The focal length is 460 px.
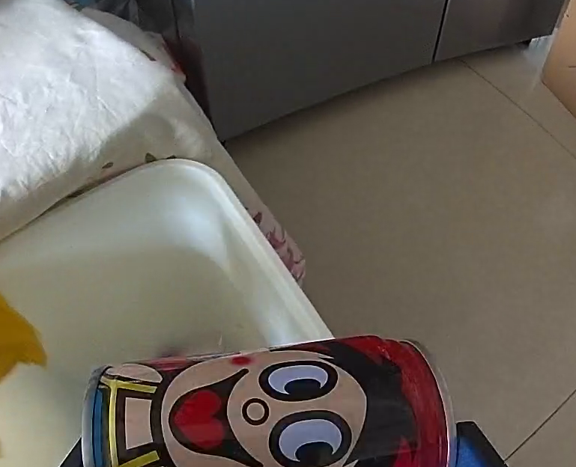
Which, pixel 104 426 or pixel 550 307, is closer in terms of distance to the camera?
pixel 104 426

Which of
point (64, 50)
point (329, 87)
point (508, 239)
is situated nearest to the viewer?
point (64, 50)

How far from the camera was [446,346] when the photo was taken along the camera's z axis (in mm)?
489

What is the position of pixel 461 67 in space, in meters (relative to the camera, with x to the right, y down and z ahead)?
(0.327, -0.328, 0.805)

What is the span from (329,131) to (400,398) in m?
0.61

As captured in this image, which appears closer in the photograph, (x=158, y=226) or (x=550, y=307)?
(x=158, y=226)

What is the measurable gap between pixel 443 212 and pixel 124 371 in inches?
21.94

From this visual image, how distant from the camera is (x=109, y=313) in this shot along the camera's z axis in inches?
13.76

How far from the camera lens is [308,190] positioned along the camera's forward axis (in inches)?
23.99

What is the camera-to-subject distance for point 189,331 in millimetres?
379

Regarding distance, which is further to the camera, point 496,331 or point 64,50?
point 496,331

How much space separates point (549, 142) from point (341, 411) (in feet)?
2.55

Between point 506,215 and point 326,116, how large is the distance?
305 mm

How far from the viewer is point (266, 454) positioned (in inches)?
3.44

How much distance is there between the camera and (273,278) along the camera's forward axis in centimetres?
24.2

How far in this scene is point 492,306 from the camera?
51.9cm

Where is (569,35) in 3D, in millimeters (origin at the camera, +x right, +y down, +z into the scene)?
(518, -393, 692)

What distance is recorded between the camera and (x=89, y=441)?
86mm

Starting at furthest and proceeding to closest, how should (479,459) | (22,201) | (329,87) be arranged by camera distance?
(329,87) → (22,201) → (479,459)

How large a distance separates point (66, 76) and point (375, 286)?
1.299 ft

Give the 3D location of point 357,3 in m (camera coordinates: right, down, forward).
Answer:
(0.089, -0.303, 0.545)

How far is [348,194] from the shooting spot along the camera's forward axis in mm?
608

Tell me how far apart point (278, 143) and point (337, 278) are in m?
0.23
